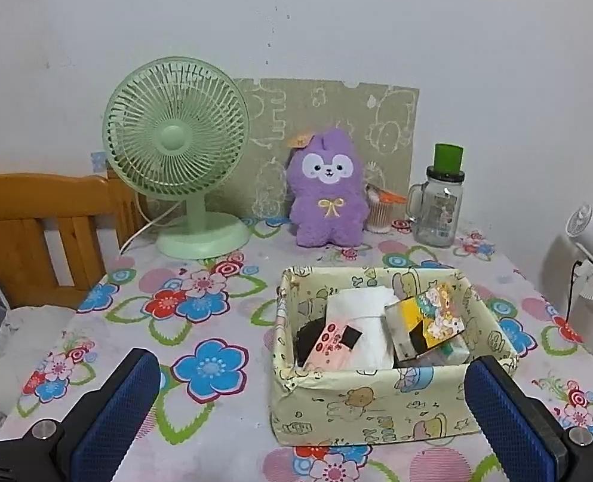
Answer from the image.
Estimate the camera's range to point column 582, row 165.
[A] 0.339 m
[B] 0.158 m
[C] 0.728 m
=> [C] 0.728 m
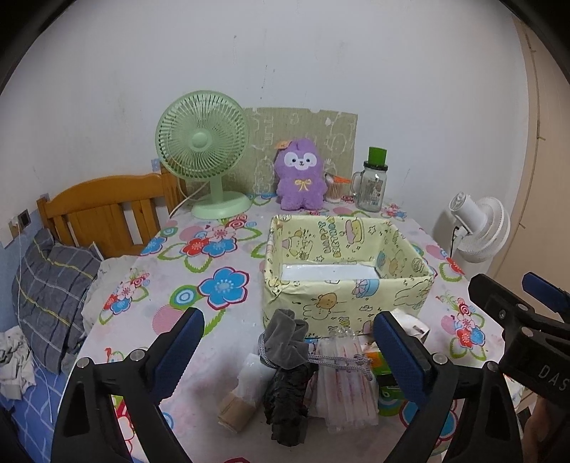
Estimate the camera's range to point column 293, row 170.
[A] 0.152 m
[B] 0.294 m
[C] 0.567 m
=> [C] 0.567 m
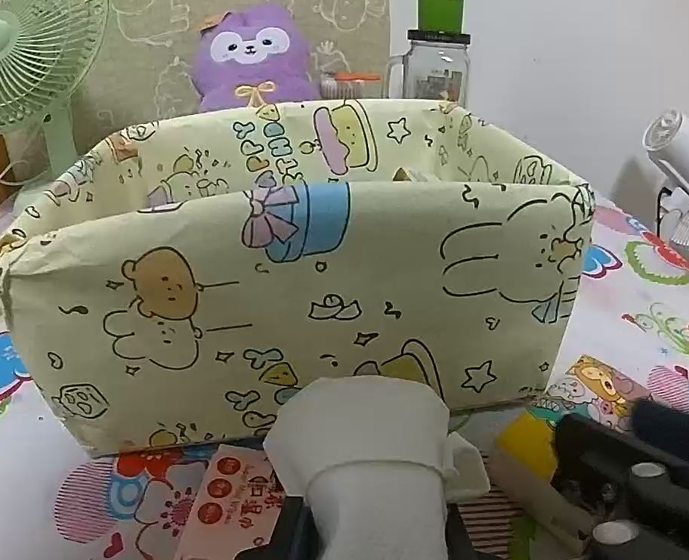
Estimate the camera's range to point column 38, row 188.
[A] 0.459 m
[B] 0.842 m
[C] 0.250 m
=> [A] 0.459 m
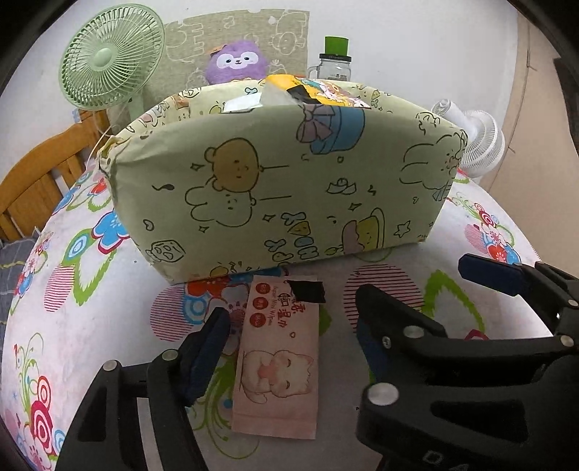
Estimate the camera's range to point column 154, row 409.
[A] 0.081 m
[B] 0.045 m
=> [B] 0.045 m
